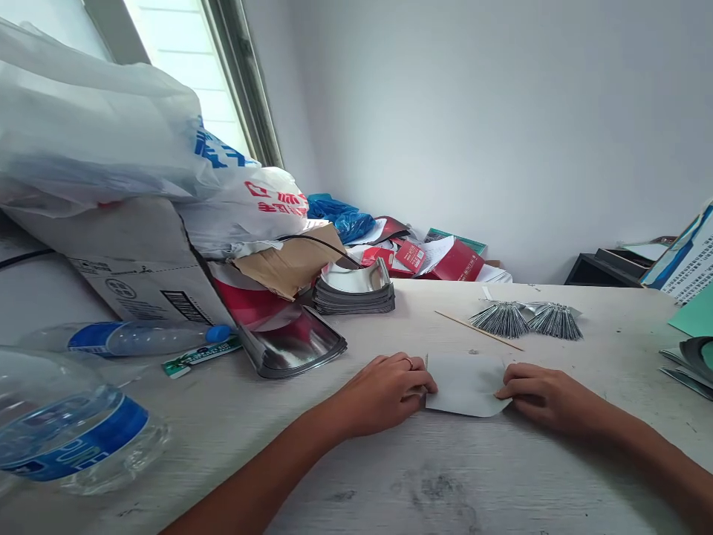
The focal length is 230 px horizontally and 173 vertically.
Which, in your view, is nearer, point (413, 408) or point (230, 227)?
point (413, 408)

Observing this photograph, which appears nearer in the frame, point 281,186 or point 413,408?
point 413,408

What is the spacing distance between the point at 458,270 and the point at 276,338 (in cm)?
75.7

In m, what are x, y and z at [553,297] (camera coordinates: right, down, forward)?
(0.475, 0.100, 0.467)

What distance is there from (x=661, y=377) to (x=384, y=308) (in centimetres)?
48.8

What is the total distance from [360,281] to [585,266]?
126.3 cm

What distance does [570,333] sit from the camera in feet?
1.12

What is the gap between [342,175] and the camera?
112.6 centimetres

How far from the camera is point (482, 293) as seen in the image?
515 mm

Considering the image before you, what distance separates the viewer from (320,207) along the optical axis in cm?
101.4

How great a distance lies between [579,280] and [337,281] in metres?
1.37

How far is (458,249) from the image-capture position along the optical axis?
960 mm

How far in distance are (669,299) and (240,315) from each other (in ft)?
3.19

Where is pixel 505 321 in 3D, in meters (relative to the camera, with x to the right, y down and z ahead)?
(0.272, 0.137, 0.383)

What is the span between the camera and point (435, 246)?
3.571 feet

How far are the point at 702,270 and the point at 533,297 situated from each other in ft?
1.40

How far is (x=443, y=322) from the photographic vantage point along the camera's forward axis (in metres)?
0.44

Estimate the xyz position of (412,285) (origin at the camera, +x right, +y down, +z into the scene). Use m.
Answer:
(0.144, 0.062, 0.605)

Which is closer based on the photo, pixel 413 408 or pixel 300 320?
pixel 413 408

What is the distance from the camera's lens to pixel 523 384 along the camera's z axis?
0.23 meters

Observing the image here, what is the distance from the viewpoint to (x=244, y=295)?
17.63 inches
